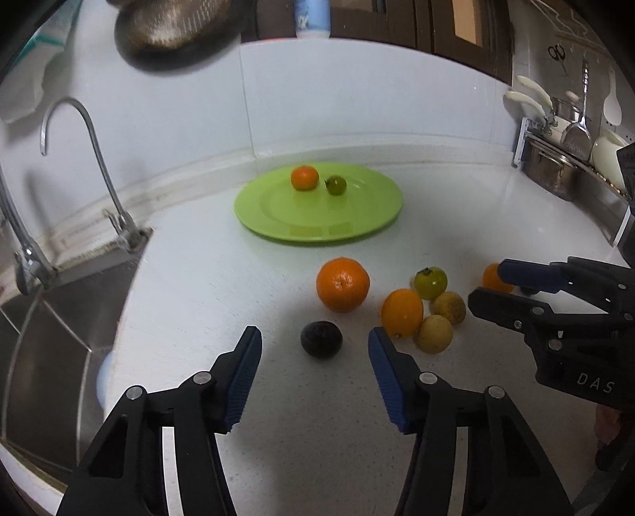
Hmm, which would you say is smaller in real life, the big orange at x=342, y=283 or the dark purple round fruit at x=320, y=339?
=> the dark purple round fruit
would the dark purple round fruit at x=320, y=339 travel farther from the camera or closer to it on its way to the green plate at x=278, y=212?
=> farther
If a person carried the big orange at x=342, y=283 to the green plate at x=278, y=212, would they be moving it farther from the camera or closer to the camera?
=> farther
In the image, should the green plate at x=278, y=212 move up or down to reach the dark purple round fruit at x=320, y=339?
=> down
